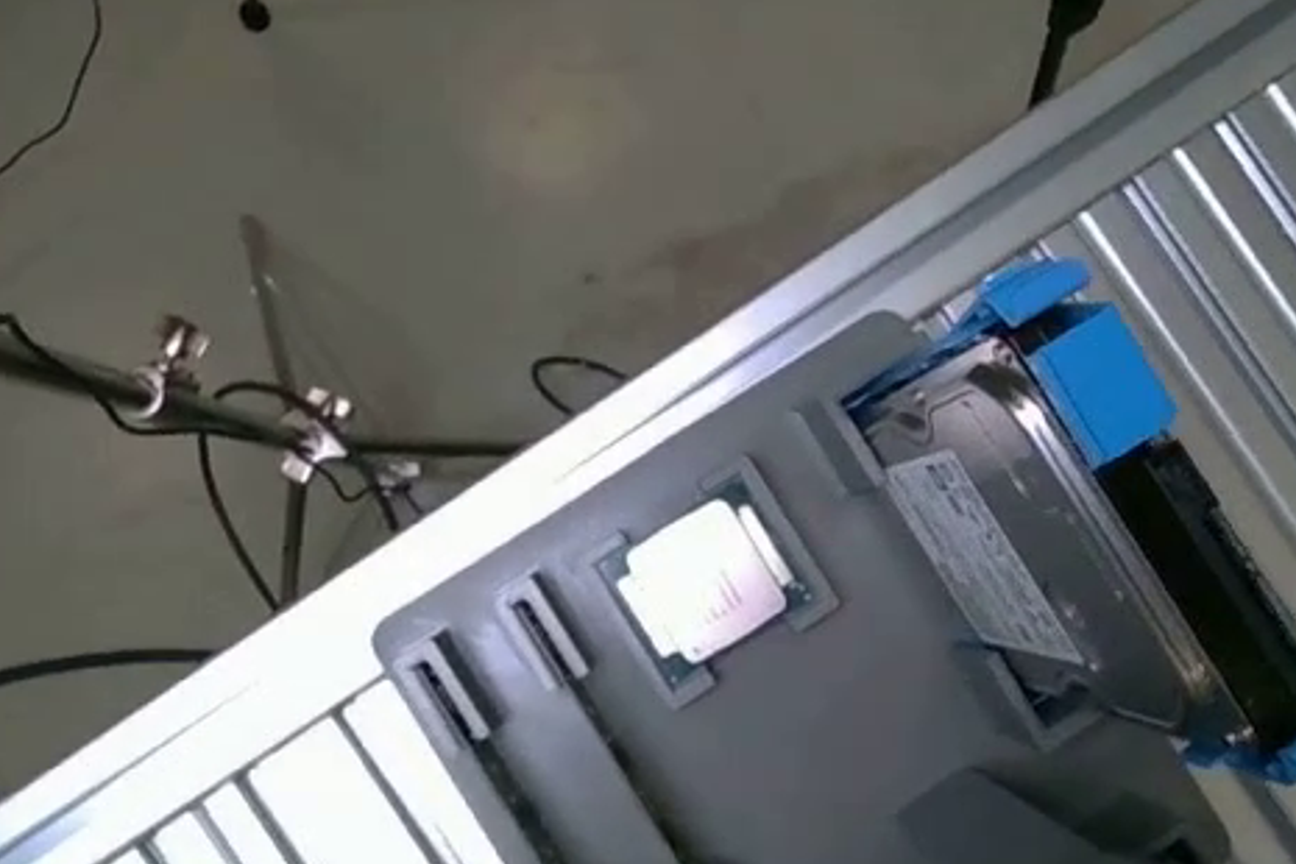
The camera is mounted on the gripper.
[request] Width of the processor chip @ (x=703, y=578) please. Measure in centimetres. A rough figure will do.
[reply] 5 cm
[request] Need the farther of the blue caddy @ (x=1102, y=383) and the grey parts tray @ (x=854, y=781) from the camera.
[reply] the grey parts tray
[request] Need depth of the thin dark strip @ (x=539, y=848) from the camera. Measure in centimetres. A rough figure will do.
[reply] 34 cm
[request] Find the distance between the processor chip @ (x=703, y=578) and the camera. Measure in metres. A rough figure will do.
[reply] 0.35 m
